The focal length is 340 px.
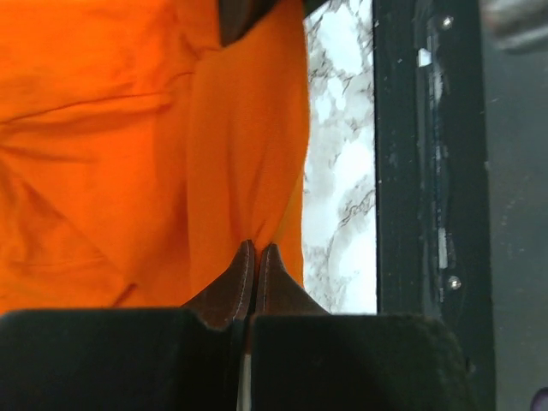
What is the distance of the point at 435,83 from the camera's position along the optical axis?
303mm

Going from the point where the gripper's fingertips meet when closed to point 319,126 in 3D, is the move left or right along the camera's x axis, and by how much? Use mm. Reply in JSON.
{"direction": "right", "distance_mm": 40}

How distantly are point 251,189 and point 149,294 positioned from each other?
0.306 feet

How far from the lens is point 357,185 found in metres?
0.272

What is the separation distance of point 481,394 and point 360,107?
0.280m

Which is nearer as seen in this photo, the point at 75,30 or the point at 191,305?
the point at 191,305

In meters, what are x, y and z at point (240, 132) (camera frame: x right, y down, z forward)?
(-0.016, -0.034, 0.146)

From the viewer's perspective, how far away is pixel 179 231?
0.190m

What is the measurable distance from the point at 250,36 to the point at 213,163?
5.8 centimetres

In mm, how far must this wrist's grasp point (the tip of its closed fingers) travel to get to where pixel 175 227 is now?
65

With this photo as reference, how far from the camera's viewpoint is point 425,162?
0.297 metres

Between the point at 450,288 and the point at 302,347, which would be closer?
the point at 302,347

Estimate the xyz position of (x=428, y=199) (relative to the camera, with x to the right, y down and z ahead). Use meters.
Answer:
(0.135, -0.009, 0.296)

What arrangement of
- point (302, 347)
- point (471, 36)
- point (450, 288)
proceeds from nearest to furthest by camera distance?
point (302, 347)
point (450, 288)
point (471, 36)

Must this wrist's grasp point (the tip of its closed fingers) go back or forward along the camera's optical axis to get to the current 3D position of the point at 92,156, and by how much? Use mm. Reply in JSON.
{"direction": "forward", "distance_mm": 41}

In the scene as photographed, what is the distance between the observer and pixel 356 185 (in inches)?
10.70

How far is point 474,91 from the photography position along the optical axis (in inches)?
12.53

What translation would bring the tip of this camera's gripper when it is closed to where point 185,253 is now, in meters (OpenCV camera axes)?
(-0.044, 0.006, 0.038)

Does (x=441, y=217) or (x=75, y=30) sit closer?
(x=75, y=30)

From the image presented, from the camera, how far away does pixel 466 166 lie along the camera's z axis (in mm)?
310

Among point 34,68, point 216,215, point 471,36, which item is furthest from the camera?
point 471,36

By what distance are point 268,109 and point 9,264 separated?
6.05 inches

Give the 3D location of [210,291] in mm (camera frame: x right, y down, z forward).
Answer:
(-18, 22, 92)

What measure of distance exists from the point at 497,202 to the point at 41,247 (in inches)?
14.58

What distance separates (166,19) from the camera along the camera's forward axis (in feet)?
0.682

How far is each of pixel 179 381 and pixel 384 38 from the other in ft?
1.051

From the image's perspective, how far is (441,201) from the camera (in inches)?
11.75
